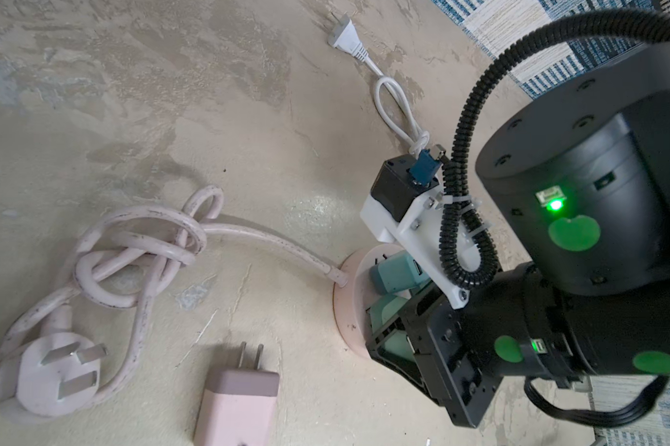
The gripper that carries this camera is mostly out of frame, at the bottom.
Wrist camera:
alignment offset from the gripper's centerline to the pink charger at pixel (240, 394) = left: 8.0 cm, down: 8.1 cm
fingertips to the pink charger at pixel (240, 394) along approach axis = 8.2 cm
